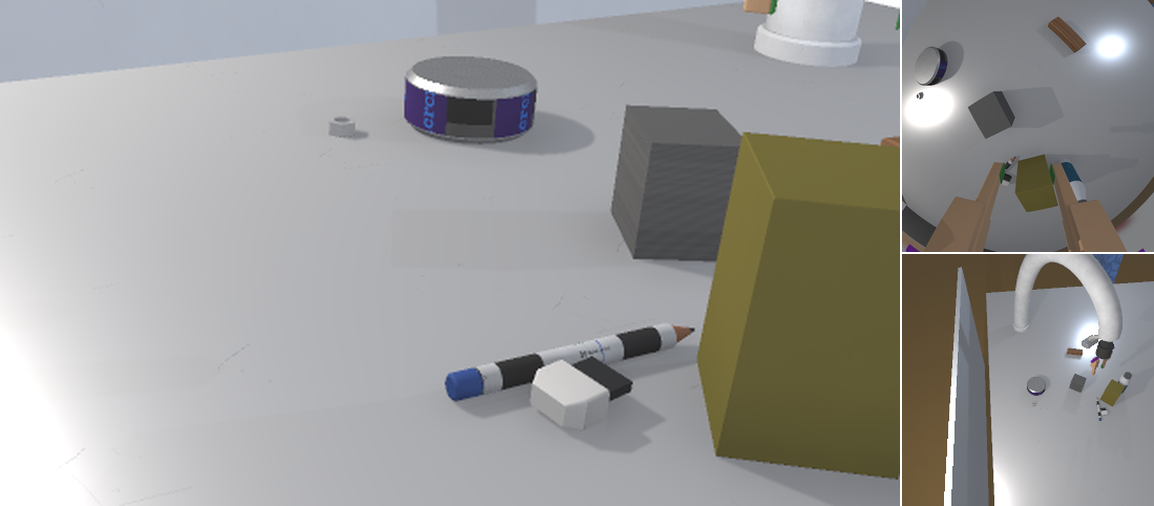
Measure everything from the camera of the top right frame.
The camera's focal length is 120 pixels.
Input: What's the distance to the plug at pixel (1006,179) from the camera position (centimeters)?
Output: About 26.0 centimeters.
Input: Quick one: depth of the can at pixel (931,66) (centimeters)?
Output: About 15.7 centimeters.
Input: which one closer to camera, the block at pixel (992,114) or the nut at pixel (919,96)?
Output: The block.
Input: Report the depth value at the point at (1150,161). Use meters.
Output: About 0.285 meters.
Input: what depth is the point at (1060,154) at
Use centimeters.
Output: About 25.3 centimeters.
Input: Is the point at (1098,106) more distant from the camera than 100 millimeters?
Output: Yes.
